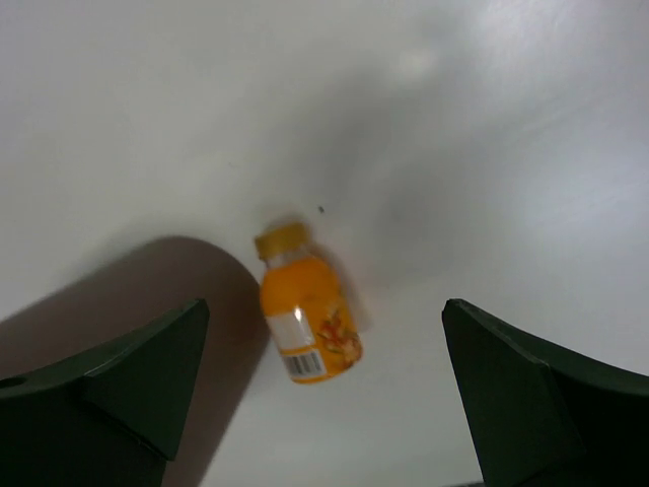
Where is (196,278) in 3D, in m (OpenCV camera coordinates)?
(-0.110, 0.024, 0.324)

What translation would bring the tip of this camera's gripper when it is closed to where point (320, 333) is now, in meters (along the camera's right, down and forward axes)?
(-0.005, 0.040, 0.141)

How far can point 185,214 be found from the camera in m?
0.35

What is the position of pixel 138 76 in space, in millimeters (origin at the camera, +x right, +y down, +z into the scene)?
(-151, -134, 309)

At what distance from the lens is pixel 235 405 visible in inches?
11.90

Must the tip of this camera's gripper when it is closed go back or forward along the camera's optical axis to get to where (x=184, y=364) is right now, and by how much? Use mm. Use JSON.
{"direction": "back", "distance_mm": 25}

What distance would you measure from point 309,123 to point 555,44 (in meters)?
0.16

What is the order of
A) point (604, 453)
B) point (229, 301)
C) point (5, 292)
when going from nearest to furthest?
point (604, 453) < point (229, 301) < point (5, 292)

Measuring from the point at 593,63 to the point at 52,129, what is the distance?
0.42 metres

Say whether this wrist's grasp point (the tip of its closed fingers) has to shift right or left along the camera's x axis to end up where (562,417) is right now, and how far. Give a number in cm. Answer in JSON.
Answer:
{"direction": "right", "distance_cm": 4.6}

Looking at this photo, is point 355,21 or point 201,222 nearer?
point 355,21

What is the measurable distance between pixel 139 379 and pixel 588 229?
0.946 feet

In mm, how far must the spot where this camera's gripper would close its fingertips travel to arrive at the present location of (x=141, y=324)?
167

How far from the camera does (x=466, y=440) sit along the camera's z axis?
0.38 m

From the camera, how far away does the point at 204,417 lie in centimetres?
26.1

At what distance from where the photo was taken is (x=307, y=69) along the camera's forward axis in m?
0.28

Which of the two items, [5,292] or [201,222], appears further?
[5,292]

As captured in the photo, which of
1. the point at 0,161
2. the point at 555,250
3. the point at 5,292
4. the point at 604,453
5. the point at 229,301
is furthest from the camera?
the point at 5,292

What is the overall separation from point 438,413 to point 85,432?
1.164 ft

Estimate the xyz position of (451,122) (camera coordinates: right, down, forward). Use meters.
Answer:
(0.080, -0.084, 0.266)

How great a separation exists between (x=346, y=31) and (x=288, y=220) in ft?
0.47

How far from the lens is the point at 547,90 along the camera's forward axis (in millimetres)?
244

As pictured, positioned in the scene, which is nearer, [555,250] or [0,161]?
[555,250]

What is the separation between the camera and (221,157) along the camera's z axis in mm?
320

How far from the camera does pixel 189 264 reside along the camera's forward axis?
0.34 metres

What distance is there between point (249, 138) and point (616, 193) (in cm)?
25.8

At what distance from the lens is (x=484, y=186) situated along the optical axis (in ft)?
0.91
